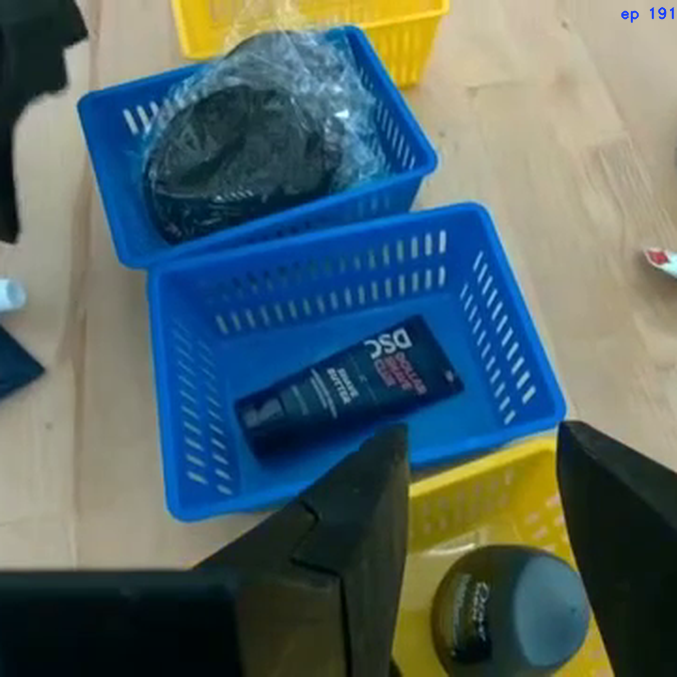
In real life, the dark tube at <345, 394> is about 10.0 cm long.
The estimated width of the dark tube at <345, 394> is 3.5 cm.
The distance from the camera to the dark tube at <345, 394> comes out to 27.3 cm.
